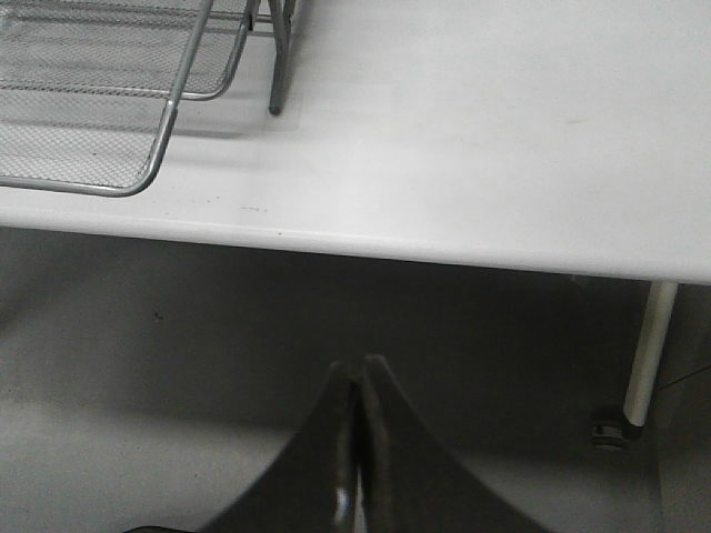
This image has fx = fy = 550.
larger camera distance the spot at pixel [416, 442] or the spot at pixel [699, 38]:
spot at pixel [699, 38]
closest to lens, the spot at pixel [276, 325] or the table at [478, 133]:
table at [478, 133]
sensor-to-spot at pixel [333, 303] distance (centimeters):
117.8
the table at [478, 133] to the spot at pixel [693, 426] dist (centimeters):
65.4
